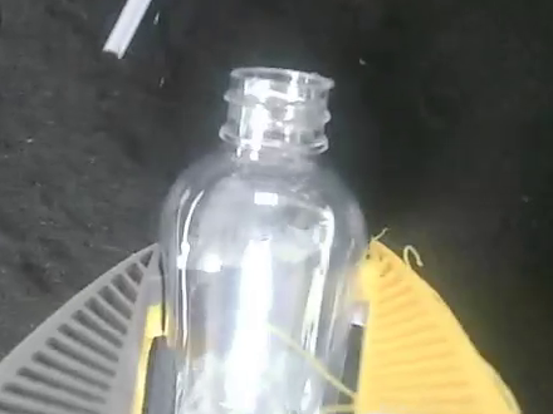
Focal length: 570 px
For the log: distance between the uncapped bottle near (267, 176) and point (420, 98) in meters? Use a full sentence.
As the crow flies, the uncapped bottle near (267, 176) to point (420, 98) is 0.042 m.
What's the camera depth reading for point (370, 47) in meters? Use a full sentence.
Point (370, 47) lies at roughly 0.128 m from the camera.
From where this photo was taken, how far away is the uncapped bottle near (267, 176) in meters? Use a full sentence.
Seen from the camera, the uncapped bottle near (267, 176) lies at a depth of 0.114 m.
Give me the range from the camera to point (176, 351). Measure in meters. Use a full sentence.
From the lens, point (176, 351) is about 0.117 m away.
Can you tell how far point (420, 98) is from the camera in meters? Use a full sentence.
From the lens, point (420, 98) is about 0.130 m away.
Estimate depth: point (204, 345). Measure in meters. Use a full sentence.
The camera depth at point (204, 345) is 0.115 m.
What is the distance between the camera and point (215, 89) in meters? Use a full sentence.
Point (215, 89) lies at roughly 0.137 m from the camera.
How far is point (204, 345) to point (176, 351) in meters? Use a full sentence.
A string stretched from point (204, 345) to point (176, 351) would measure 0.006 m.
